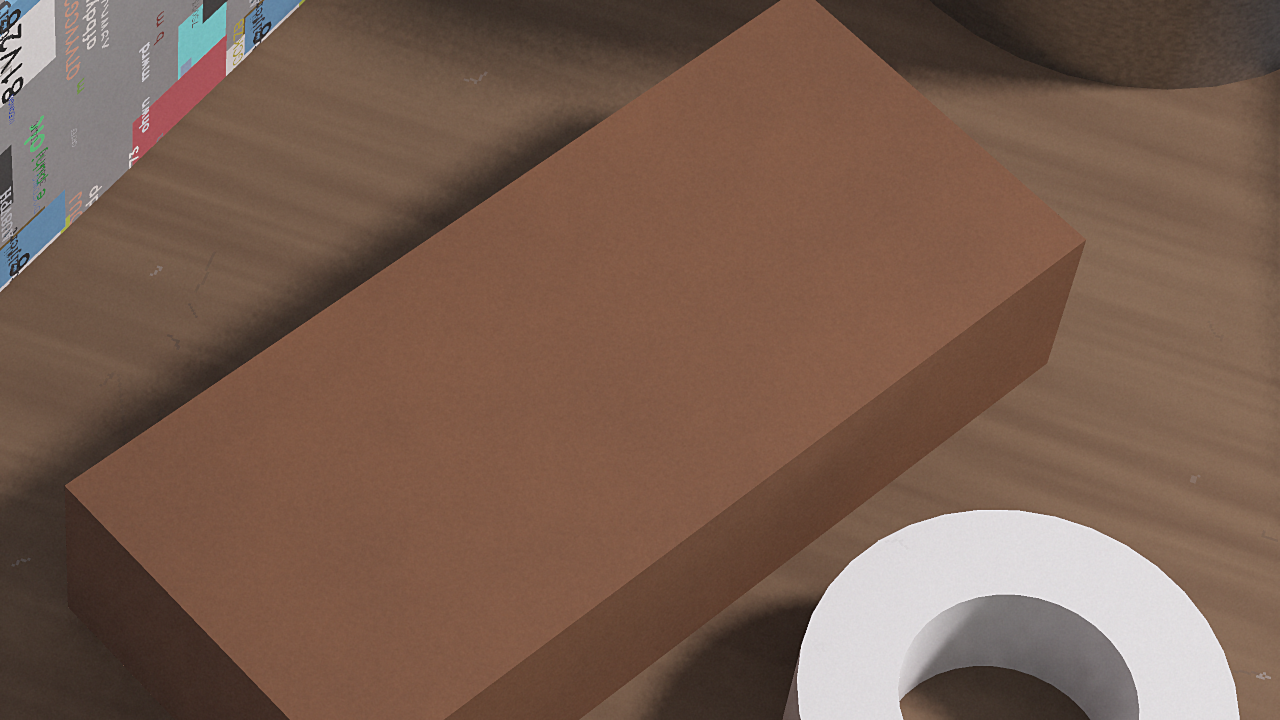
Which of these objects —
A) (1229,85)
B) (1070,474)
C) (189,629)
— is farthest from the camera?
(1229,85)

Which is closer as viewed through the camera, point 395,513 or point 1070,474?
point 395,513

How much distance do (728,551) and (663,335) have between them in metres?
0.03

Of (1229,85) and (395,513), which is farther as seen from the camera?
(1229,85)

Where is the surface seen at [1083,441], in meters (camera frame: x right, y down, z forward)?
(0.063, 0.012, 0.597)

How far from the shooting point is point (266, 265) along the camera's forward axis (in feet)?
1.97

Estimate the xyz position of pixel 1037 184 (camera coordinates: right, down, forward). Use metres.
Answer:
(0.059, -0.026, 0.623)

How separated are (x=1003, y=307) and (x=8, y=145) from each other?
0.14 meters

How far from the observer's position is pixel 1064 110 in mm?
631

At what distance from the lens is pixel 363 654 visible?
20.90 inches

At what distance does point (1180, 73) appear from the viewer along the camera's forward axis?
632 millimetres

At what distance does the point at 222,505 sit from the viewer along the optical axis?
54.1 centimetres

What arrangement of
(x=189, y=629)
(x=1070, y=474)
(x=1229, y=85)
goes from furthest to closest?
(x=1229, y=85)
(x=1070, y=474)
(x=189, y=629)

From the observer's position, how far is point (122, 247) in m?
0.60

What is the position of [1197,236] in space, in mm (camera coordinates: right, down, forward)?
(82, -18, 620)

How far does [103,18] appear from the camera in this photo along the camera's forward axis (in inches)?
22.50

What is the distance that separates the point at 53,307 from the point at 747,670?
4.39 inches

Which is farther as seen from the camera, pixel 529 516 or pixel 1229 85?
pixel 1229 85

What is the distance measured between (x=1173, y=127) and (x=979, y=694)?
0.346ft

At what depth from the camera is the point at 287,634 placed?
531 mm

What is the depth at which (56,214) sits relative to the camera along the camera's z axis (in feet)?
1.95

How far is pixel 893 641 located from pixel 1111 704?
0.03m

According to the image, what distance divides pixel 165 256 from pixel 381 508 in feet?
0.24
